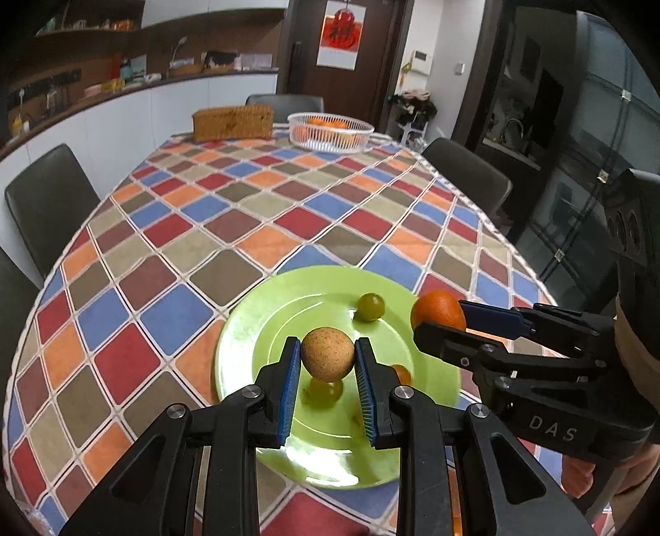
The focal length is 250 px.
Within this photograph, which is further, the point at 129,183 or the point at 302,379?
the point at 129,183

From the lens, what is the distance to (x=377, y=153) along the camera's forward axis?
0.705 meters

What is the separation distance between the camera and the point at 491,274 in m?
0.363

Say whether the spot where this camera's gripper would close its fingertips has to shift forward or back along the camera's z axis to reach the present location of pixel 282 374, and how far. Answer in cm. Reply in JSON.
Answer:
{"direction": "back", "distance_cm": 3.6}

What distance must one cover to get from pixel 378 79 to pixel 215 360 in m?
2.470

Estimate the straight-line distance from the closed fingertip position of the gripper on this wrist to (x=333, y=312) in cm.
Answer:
12.8

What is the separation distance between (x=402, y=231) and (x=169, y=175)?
509 mm

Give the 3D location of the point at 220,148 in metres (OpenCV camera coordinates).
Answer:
(-0.301, -0.369, 0.598)

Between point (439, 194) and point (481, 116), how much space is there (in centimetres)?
148.5

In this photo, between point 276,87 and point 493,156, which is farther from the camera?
point 493,156

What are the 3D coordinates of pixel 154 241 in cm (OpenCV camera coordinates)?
(-25.2, -5.6, 30.4)

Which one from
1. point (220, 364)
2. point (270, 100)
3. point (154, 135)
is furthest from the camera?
point (154, 135)

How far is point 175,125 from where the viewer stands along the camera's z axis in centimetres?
131.1

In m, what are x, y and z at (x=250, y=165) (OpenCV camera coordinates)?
(-0.174, -0.257, 0.512)

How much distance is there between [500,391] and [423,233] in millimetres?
373

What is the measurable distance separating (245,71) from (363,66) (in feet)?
3.490

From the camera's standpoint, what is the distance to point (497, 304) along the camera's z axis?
31.3 centimetres

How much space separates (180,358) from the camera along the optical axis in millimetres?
200

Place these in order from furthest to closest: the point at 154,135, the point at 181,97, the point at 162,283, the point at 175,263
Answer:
the point at 154,135 > the point at 181,97 > the point at 175,263 > the point at 162,283

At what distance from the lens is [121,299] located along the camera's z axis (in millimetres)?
228

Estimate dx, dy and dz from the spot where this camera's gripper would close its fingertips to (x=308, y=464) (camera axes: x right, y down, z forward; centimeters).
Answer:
(-1.3, 9.6, 1.4)

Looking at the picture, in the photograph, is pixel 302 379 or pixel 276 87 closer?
pixel 302 379

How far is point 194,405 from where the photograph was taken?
17.3 centimetres

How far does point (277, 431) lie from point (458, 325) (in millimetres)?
115

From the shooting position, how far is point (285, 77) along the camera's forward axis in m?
1.508

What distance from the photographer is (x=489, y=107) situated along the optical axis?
1.212m

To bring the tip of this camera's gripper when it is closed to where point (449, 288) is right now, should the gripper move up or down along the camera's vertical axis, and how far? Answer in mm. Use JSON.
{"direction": "up", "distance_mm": 23}
